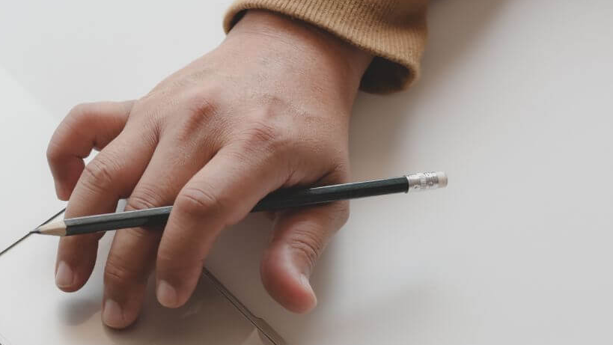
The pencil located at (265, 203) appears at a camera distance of 0.57 m.
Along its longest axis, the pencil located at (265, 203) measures 0.17 m.
